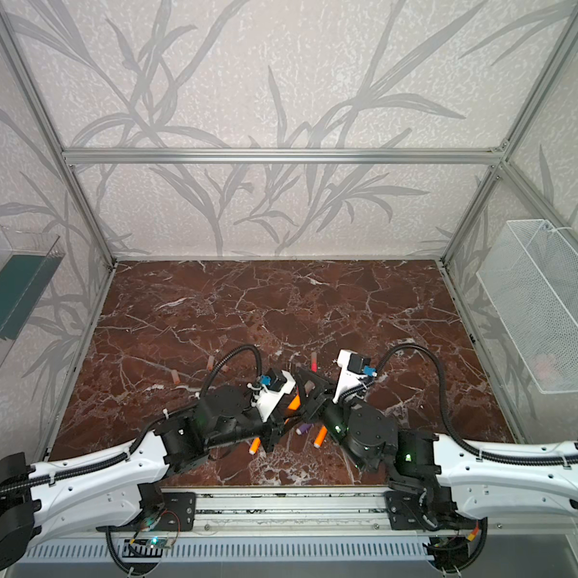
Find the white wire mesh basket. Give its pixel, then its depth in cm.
(556, 339), 79.3 cm
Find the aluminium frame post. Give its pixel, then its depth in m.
(26, 75), 0.800 m
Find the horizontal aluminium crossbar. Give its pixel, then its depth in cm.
(67, 155), 95.4 cm
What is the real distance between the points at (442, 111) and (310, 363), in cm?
73.8
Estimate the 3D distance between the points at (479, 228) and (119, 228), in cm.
115.9
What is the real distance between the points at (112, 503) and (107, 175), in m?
0.837
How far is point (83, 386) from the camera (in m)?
0.946
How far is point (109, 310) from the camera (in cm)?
111.1
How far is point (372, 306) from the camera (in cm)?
111.5
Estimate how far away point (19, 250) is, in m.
0.816
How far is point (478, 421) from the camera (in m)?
0.885
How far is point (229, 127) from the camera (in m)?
0.932
